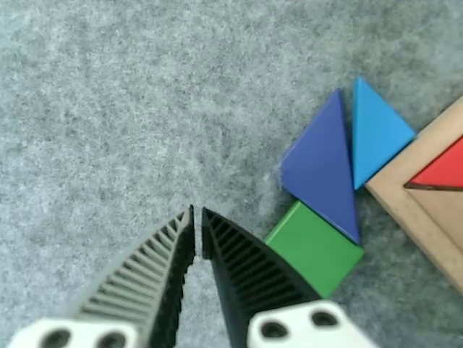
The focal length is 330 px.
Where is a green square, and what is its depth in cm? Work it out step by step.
Position in the image: (315, 246)
Edge pixels: (279, 221), (345, 275)
Size in the image = √((345 − 279)² + (275 − 221)²) = 85 px
Actual size ≈ 3.5 cm
Distance from the camera = focal length × actual size / size in the image = 330 × 3.5 / 85 = 13.6 cm
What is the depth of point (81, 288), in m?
0.159
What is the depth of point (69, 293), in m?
0.159
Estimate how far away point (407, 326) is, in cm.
14.5
